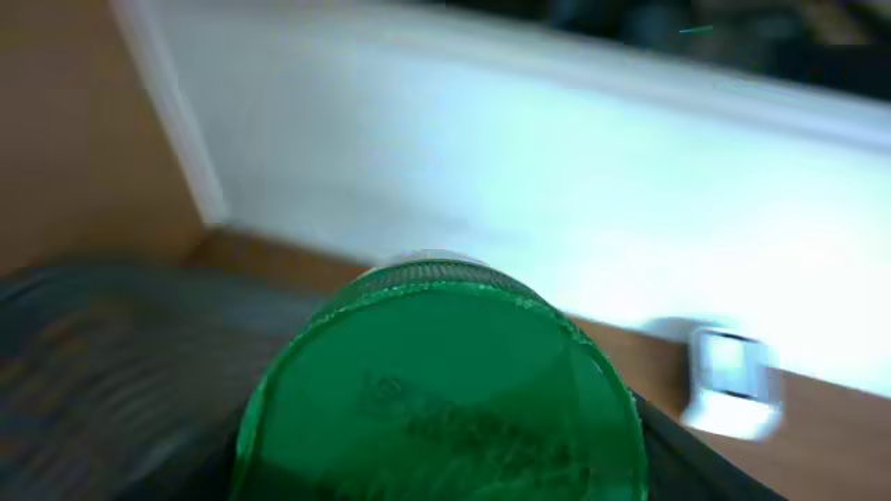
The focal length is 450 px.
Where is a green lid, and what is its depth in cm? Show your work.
Position in the image: (443, 395)
Opposite edges: (264, 379), (619, 381)
Apparent size = sqrt((619 - 264)^2 + (381 - 379)^2) = 355 px
Physical size: about 5.9 cm
Distance = focal length * physical size / apparent size = 450 * 5.9 / 355 = 7.5 cm
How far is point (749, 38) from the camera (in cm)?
51.8
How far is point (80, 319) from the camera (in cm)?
35.0
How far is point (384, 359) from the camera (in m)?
0.072
